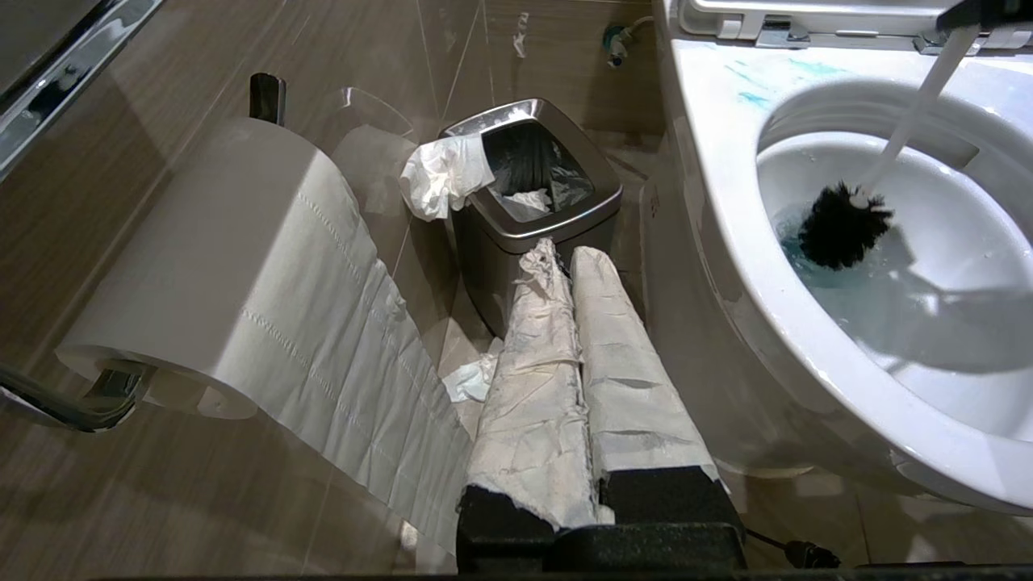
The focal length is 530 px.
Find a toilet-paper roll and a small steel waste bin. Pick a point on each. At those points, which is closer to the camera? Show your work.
Toilet-paper roll: at (245, 299), depth: about 18.3 cm
Small steel waste bin: at (579, 192), depth: about 68.3 cm
Compare the depths: 18.3 < 68.3
Closer: toilet-paper roll
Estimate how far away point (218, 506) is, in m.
0.32
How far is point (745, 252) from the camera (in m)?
0.42
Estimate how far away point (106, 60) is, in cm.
21.7
